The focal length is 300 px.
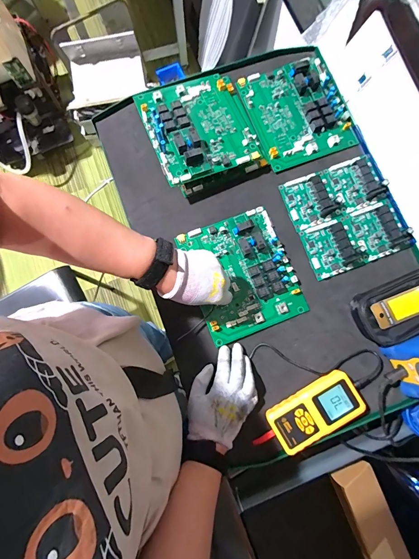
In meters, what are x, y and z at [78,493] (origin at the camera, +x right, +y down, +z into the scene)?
(-0.083, 0.135, 0.188)

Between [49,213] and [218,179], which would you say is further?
[218,179]

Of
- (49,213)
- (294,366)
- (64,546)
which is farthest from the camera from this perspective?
(294,366)

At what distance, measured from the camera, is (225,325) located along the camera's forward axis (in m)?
0.50

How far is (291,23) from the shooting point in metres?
1.12

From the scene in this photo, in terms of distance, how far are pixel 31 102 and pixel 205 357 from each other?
129.1 centimetres

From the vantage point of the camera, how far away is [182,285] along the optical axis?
0.39 meters

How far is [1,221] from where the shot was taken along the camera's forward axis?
28.9 cm

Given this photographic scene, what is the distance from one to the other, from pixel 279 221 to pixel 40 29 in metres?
1.96

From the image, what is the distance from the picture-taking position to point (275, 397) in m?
0.49

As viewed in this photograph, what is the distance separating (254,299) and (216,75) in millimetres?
431

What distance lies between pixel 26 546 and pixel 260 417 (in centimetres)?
38.1

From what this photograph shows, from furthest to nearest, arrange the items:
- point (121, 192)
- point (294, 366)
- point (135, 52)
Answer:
point (135, 52) → point (121, 192) → point (294, 366)

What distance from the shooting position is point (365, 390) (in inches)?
19.36

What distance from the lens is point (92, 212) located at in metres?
0.34

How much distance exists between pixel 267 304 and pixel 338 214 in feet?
0.69

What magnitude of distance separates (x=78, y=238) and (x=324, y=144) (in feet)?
1.56

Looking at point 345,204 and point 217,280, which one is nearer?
point 217,280

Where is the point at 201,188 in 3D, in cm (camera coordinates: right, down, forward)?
(-1.5, -16.6, 54.0)

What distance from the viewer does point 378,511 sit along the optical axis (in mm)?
533

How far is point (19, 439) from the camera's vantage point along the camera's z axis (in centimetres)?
17.5

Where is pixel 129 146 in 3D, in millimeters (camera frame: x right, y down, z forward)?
(-149, -249, 553)

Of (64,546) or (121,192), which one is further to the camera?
(121,192)
